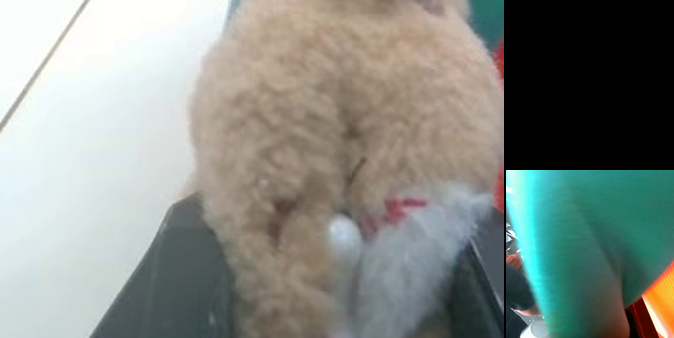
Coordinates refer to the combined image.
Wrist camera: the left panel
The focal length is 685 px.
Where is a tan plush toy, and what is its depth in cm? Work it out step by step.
Location: (356, 187)
Opposite edges: (211, 230), (477, 230)
Apparent size = 477 - 211 = 266 px
Actual size ≈ 2.8 cm
Depth = focal length · actual size / apparent size = 685 · 2.8 / 266 = 7.2 cm
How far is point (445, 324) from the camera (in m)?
0.07
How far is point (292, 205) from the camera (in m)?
0.07
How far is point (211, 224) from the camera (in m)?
0.07
